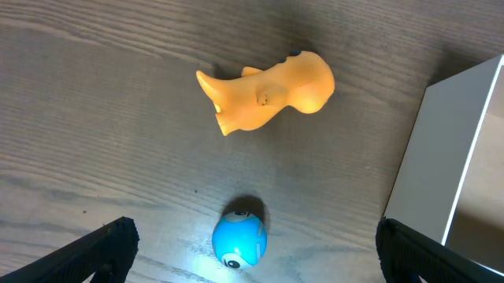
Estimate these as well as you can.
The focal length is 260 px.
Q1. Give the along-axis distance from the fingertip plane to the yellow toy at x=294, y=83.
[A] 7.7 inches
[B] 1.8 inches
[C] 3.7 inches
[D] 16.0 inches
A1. [A]

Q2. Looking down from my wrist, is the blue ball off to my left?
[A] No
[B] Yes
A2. [B]

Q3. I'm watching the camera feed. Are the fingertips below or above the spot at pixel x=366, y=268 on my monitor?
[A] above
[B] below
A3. [A]

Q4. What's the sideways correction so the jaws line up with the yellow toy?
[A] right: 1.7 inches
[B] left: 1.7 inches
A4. [A]

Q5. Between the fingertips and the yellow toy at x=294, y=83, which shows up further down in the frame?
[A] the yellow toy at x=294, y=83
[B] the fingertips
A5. [B]

